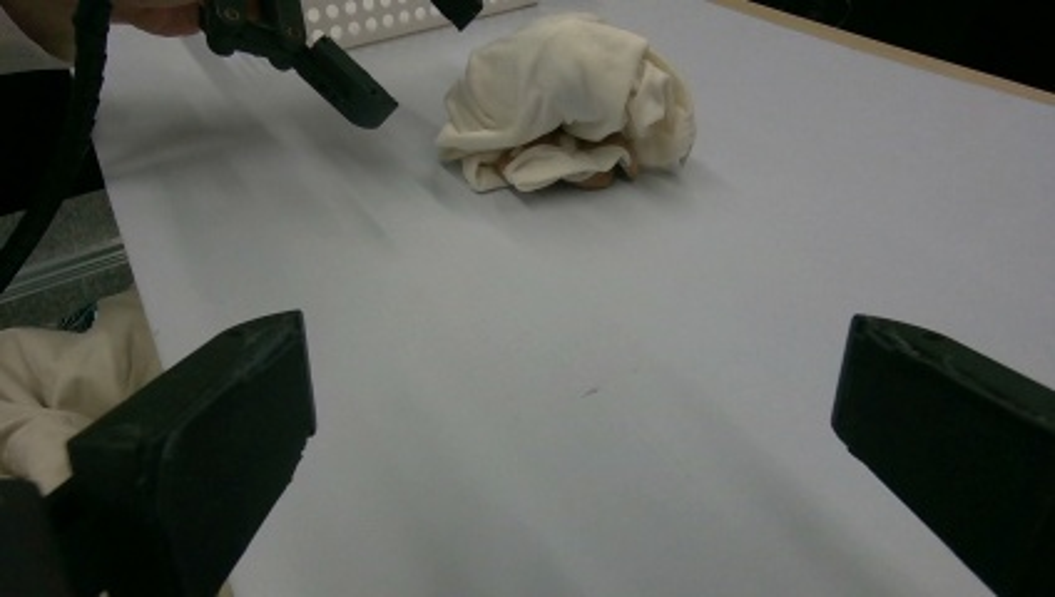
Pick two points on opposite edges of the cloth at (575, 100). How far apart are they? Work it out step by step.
Actual size ≈ 11.8 cm
Opposite edges: (447, 105), (688, 96)
Size in the image = √((688 - 447)² + (105 - 96)²) = 241 px
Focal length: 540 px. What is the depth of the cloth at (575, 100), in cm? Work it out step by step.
Distance from the camera = focal length × actual size / size in the image = 540 × 11.8 / 241 = 26.4 cm
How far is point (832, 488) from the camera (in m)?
0.17
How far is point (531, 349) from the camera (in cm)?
21.1
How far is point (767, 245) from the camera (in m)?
0.26
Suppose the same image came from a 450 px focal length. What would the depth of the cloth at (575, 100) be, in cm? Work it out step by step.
Distance from the camera = focal length × actual size / size in the image = 450 × 11.8 / 241 = 22.0 cm
